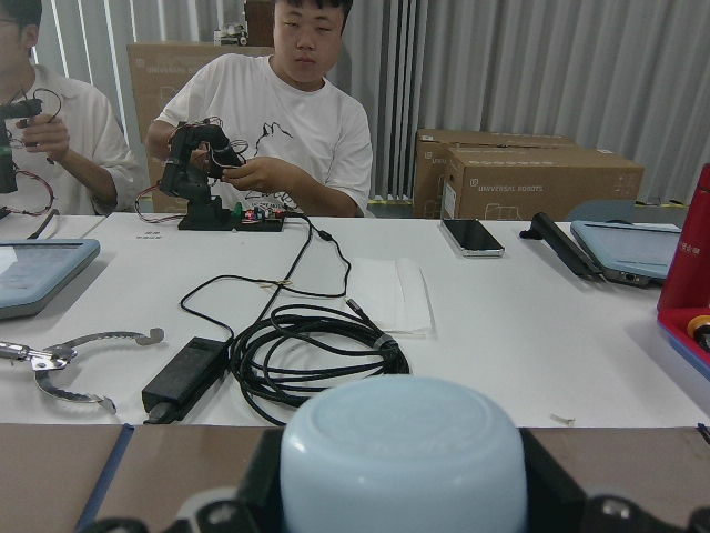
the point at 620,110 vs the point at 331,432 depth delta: 308.7 centimeters
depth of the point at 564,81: 313.1 centimeters
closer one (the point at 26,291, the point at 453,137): the point at 26,291
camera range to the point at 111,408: 54.0 centimeters
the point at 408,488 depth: 10.5 centimeters
